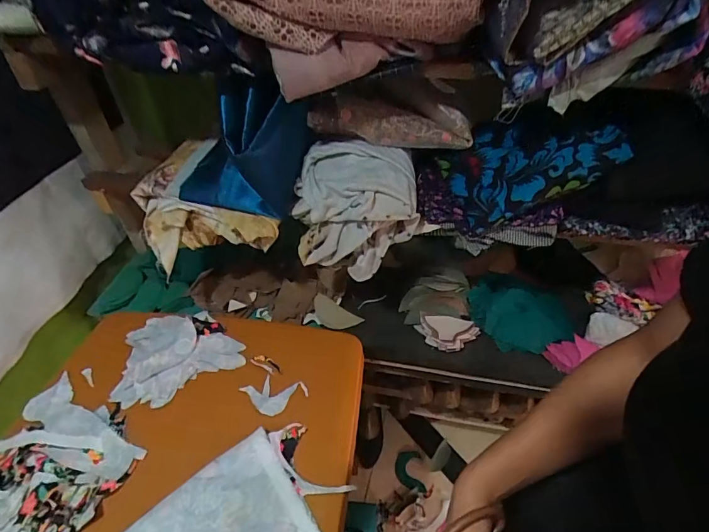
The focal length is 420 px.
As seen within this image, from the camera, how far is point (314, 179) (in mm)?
637

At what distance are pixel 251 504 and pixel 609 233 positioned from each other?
607mm

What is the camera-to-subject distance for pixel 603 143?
0.550m

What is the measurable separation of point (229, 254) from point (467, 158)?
58.2 centimetres

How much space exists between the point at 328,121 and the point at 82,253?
696 millimetres

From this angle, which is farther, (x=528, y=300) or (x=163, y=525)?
(x=528, y=300)

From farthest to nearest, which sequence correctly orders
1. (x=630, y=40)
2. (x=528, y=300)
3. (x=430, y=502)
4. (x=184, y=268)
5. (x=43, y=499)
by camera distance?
1. (x=430, y=502)
2. (x=184, y=268)
3. (x=528, y=300)
4. (x=43, y=499)
5. (x=630, y=40)

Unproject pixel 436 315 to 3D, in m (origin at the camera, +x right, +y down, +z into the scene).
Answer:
(0.156, 0.094, 0.797)

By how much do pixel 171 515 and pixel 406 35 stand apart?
0.626 m

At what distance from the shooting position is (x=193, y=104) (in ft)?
2.066

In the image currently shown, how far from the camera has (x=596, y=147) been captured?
55.0 centimetres

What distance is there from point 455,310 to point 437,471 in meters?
0.655

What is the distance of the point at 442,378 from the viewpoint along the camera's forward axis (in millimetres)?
788

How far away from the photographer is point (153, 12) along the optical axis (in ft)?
1.836

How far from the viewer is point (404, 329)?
2.670 ft

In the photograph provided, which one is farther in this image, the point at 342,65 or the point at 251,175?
the point at 251,175

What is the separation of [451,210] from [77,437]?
617mm

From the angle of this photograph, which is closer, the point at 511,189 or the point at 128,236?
the point at 511,189

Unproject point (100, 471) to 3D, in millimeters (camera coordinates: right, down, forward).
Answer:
(-328, 267, 541)

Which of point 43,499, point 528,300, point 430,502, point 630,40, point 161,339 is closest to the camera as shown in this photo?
point 630,40

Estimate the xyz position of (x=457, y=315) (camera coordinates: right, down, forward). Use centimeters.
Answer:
(19.8, 9.6, 80.7)

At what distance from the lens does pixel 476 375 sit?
76.0 cm

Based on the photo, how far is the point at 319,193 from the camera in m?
0.631
